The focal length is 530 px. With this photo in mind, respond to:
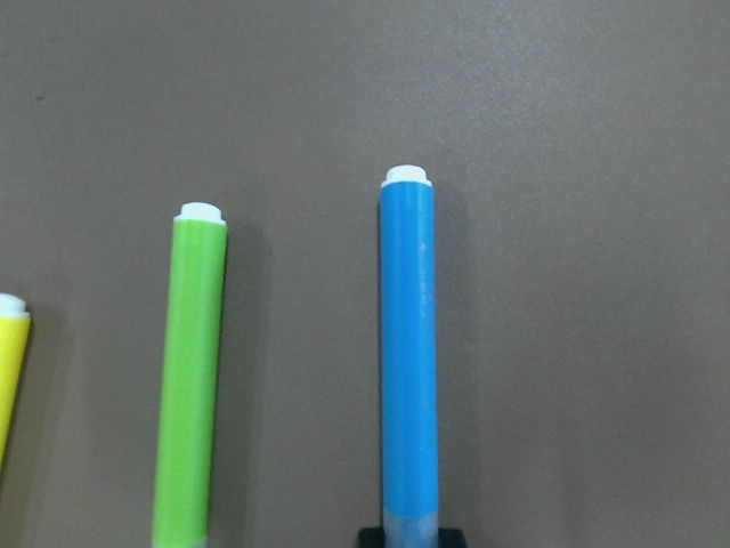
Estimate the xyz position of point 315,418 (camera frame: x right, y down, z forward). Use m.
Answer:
(-0.015, 0.044, 0.160)

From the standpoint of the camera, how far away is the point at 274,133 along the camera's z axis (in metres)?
0.170

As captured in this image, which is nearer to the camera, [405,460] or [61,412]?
[405,460]

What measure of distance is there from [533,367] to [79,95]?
171 mm

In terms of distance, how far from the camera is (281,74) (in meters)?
0.172

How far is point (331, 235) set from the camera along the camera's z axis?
16.5 cm

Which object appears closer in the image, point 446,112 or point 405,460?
point 405,460

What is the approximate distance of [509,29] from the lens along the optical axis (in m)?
0.169

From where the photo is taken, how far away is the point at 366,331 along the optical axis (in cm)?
16.2

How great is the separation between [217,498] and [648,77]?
0.611 ft

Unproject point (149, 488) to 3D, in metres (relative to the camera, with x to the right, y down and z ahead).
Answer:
(-0.066, 0.066, 0.160)

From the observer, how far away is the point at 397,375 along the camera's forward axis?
5.74 inches

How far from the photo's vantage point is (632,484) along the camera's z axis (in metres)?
0.152

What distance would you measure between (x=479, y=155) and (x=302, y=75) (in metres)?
0.063

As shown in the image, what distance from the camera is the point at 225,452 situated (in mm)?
160

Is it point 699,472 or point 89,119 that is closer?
point 699,472

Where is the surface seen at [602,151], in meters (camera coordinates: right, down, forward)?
(0.074, -0.037, 0.163)

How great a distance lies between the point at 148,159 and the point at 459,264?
0.106 metres

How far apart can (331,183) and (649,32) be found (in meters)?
0.112

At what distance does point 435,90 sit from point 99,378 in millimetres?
140

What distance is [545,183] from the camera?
6.42 inches
